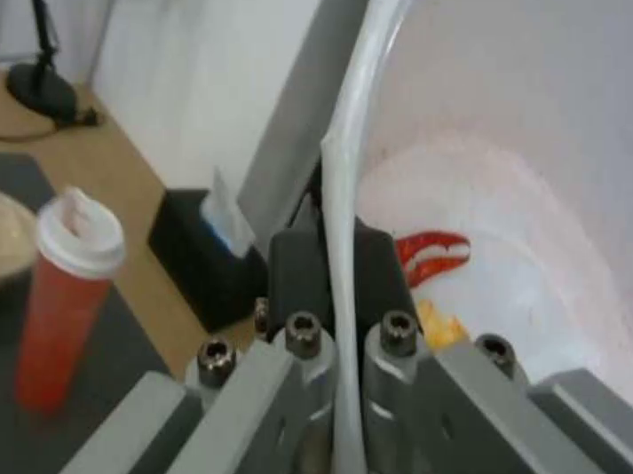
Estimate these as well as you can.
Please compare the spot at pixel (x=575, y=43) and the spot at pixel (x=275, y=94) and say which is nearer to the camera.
The spot at pixel (x=575, y=43)
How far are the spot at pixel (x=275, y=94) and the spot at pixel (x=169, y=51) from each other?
About 0.306 m
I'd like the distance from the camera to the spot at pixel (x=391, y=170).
About 0.195 m
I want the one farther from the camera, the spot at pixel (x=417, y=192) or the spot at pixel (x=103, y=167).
The spot at pixel (x=103, y=167)
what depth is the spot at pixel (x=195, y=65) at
About 0.919 m
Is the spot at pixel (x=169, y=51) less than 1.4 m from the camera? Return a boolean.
True
